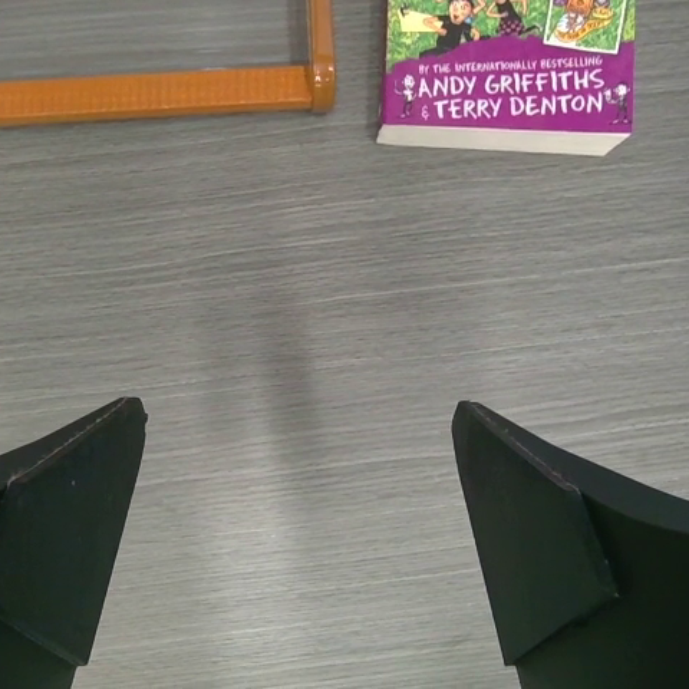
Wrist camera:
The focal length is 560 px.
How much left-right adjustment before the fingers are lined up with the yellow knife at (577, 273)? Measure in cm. There isn't a yellow knife in this view.
